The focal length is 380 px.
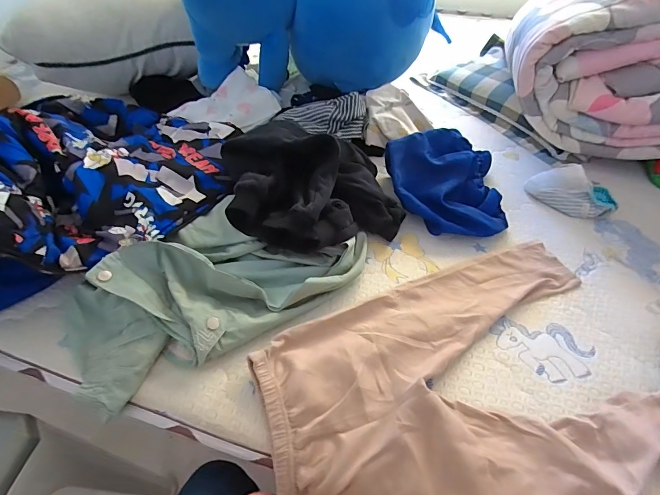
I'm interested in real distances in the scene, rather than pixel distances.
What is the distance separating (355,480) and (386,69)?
2.741 feet

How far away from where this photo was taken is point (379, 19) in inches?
31.61

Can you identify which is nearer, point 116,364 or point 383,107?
point 116,364

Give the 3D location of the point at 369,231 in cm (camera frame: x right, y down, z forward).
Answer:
(7.2, -2.9, 67.7)

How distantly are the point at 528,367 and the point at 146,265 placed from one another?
0.56 m

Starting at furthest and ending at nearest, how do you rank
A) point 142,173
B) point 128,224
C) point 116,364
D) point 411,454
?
point 142,173 > point 128,224 > point 116,364 > point 411,454

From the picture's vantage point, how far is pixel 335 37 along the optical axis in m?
0.84

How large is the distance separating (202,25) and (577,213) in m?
0.85

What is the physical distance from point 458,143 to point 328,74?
1.219 feet

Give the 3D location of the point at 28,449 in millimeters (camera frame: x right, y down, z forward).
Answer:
(-386, 259, 482)

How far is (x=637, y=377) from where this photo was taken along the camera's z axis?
0.50 metres

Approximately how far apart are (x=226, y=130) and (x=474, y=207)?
0.51 meters

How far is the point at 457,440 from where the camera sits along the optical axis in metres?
0.42

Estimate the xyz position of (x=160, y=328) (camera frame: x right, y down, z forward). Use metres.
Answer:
(-0.228, 0.109, 0.507)

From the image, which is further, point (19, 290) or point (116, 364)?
point (19, 290)

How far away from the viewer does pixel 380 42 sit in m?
0.83

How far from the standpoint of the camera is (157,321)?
1.666 ft

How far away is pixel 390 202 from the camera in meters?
0.68

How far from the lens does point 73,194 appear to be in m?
0.57

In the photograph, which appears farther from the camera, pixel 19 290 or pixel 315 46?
pixel 315 46

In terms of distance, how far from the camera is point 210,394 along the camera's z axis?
1.556 ft

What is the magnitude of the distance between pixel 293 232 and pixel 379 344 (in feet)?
0.67

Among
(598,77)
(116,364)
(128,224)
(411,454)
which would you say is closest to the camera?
(411,454)
